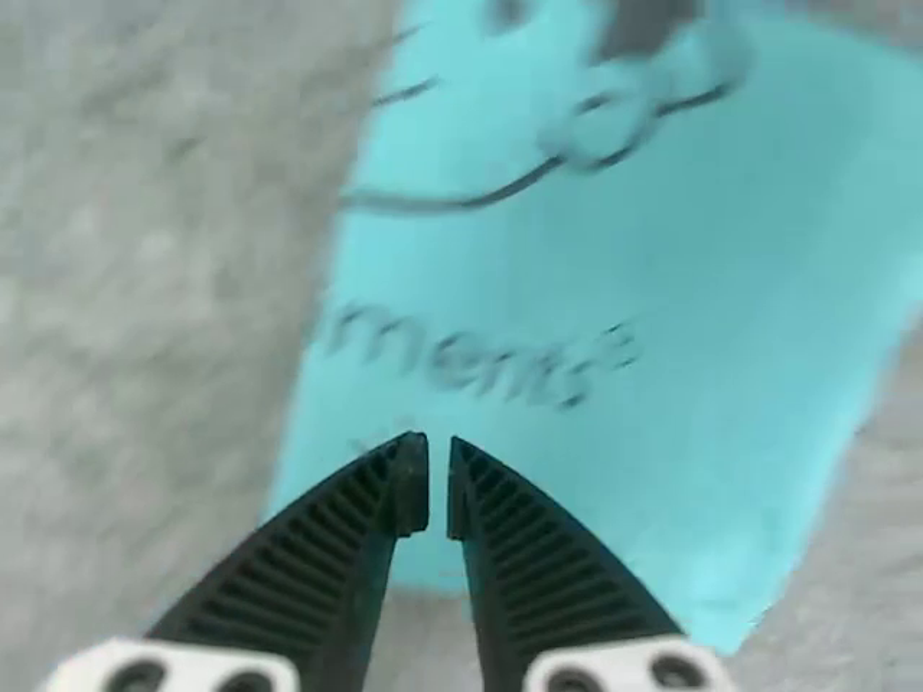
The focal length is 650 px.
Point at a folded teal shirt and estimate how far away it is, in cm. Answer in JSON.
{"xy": [651, 289], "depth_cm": 16.1}
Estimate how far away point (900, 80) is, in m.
0.149
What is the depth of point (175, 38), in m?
0.156
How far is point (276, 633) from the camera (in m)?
0.081
